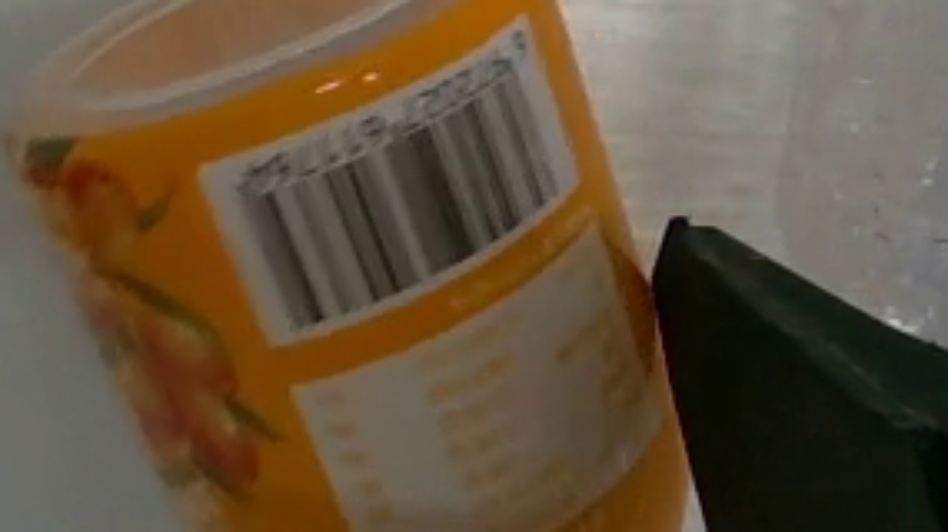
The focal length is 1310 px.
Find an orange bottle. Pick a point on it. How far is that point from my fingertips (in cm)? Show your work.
Where the fingertips would meet: at (282, 257), depth ≈ 14.9 cm
Orange bottle: at (317, 174), depth ≈ 11.9 cm
Ahead = object depth - fingertip depth = 11.9 - 14.9 = -3.0 cm
Right of the fingertips ≈ 0.5 cm
Down from the fingertips ≈ -1.1 cm
Straight-line distance = √(ahead² + right² + down²) = √((-3.0)² + 0.5² + (-1.1)²) = 3.2 cm
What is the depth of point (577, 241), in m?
0.130
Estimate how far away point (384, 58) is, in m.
0.120
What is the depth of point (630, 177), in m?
0.193
